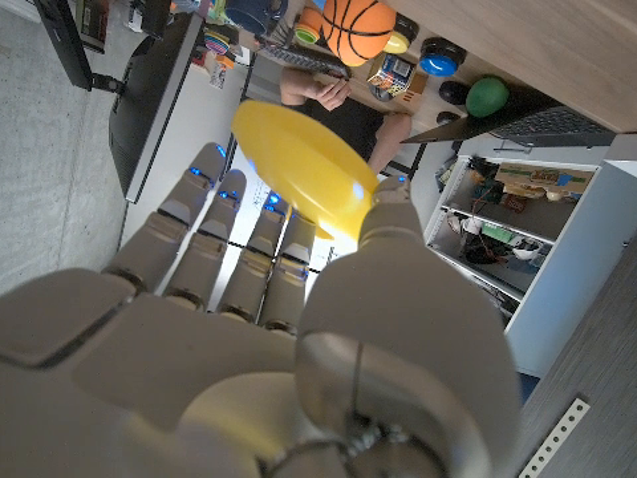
### Given the spot at (68, 84) and the spot at (518, 81), return the one closer to the camera. Use a full sentence.
Comparing the spot at (68, 84) with the spot at (518, 81), the nearer to the camera is the spot at (518, 81).

### If I'm looking through this camera, how far away is the orange toy basketball? Use a full sentence. Don't guess: give "N/A" if it isn't shown.
The estimated depth of the orange toy basketball from the camera is 17.6 inches.

